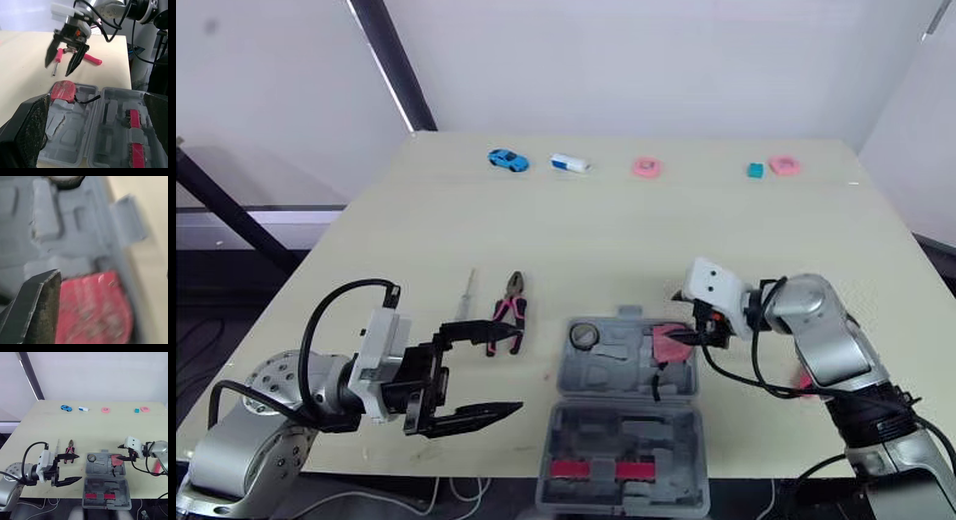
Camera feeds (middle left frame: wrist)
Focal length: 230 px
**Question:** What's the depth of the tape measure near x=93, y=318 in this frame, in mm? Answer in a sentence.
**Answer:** From the viewpoint of this photo, the tape measure near x=93, y=318 is 152 mm away.

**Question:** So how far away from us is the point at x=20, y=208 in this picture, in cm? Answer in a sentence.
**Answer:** The point at x=20, y=208 appears at a camera distance of 18.3 cm.

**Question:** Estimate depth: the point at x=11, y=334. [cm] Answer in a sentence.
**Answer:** From the lens, the point at x=11, y=334 is about 6.0 cm away.

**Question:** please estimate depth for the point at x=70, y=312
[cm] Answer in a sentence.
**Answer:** Relative to the camera, the point at x=70, y=312 sits at a depth of 15.2 cm.

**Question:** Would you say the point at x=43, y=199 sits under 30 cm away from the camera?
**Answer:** yes

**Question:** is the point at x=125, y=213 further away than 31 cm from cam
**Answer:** no

